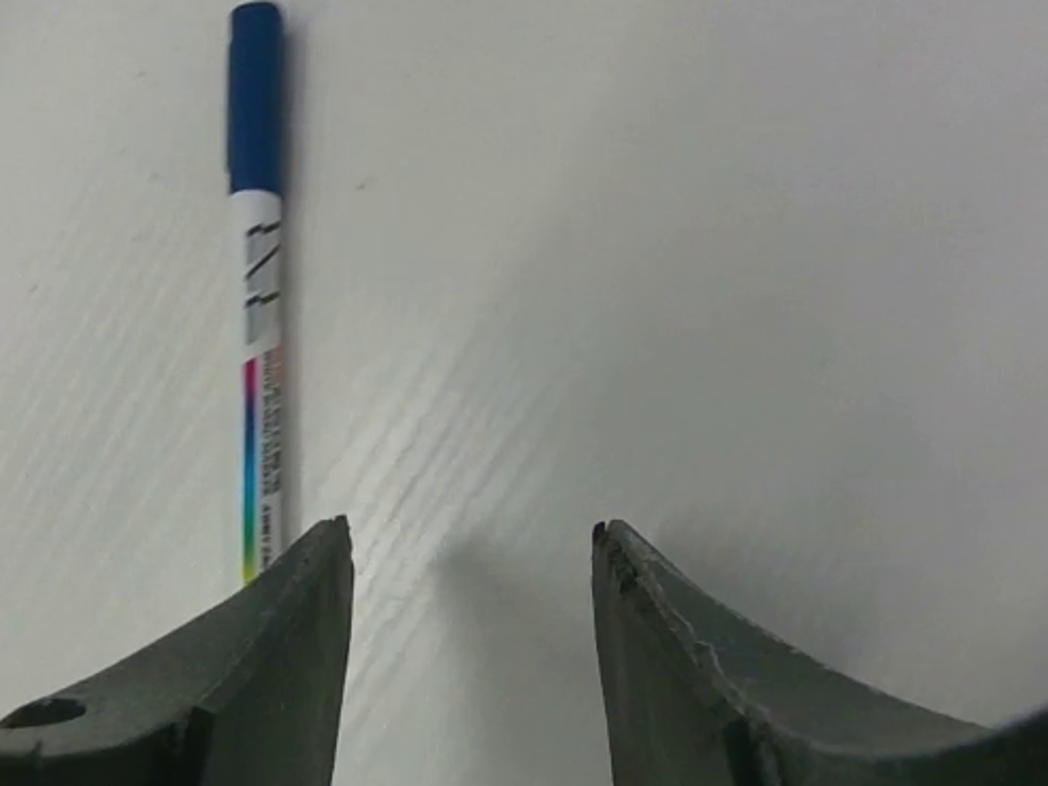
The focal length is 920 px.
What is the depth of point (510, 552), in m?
0.17
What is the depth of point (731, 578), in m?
0.16
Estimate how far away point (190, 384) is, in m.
0.20
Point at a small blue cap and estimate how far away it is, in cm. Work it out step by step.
Position in the image: (256, 24)
Edge pixels: (255, 3), (255, 188)
Apparent span = 188 - 3 = 185 px
Real span ≈ 4.0 cm
Distance = focal length × real span / apparent span = 920 × 4.0 / 185 = 19.9 cm
